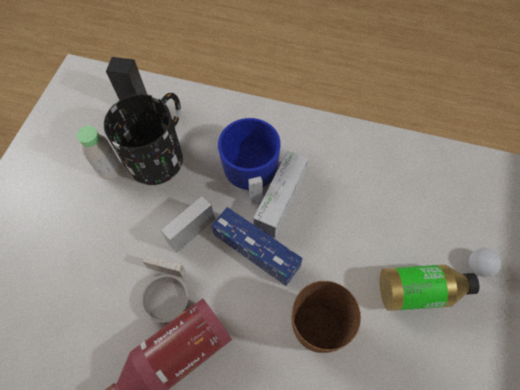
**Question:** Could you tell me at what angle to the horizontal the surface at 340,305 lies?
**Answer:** 83°.

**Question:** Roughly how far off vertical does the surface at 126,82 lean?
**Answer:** 0°.

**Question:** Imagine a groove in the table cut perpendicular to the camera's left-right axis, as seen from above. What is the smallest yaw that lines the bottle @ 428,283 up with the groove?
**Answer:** 87°.

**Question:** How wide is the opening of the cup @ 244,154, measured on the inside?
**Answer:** 4 inches.

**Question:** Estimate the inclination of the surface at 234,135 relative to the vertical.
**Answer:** 3°.

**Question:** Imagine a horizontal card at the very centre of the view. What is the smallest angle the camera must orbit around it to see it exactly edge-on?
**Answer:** 64°.

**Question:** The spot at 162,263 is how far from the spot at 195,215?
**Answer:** 3 inches.

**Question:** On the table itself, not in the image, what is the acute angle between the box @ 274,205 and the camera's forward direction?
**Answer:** 26°.

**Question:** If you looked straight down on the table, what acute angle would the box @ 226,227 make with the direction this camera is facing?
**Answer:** 53°.

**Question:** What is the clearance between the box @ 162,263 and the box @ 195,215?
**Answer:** 1 inch.

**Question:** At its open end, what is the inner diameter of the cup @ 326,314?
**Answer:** 3 inches.

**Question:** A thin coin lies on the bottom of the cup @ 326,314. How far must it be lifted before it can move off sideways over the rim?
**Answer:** 4 inches.

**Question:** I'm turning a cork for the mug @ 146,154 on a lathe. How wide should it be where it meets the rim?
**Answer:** 4 inches.

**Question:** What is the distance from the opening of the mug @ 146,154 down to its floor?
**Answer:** 4 inches.

